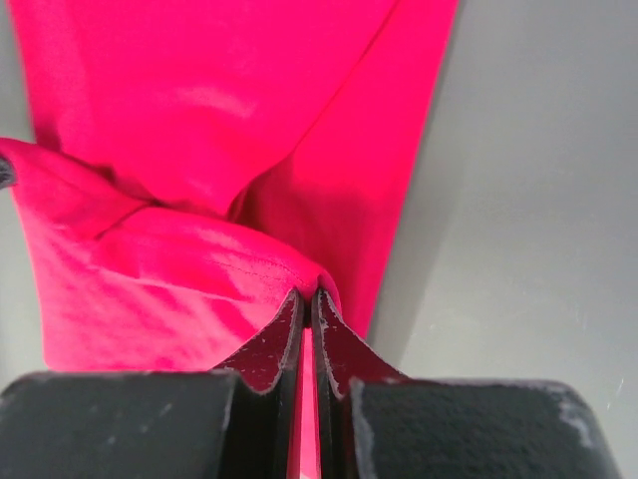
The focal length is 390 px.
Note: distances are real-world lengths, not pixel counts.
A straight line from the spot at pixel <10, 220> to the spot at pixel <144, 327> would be 12.7 centimeters long.
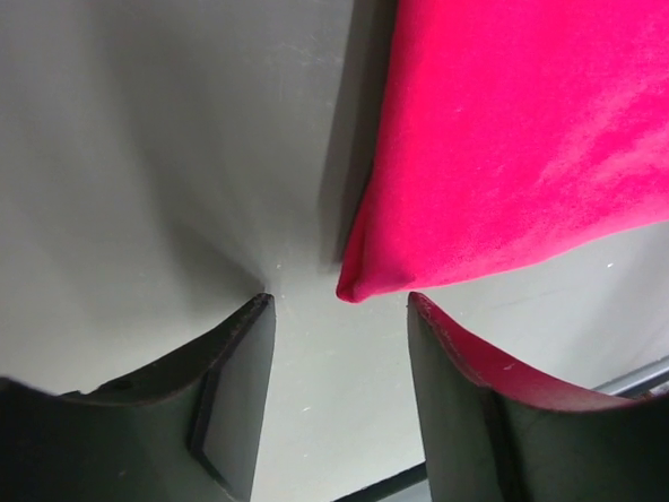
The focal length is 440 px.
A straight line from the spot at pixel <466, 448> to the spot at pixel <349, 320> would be 10.5 centimeters long.
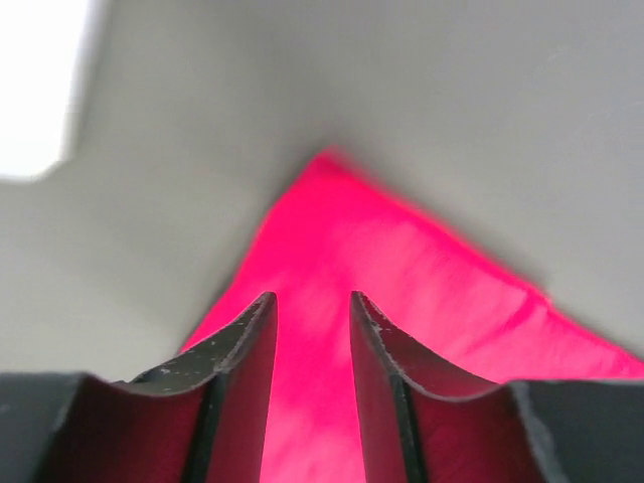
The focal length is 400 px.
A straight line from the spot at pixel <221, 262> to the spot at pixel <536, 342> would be 17.8 centimeters long.
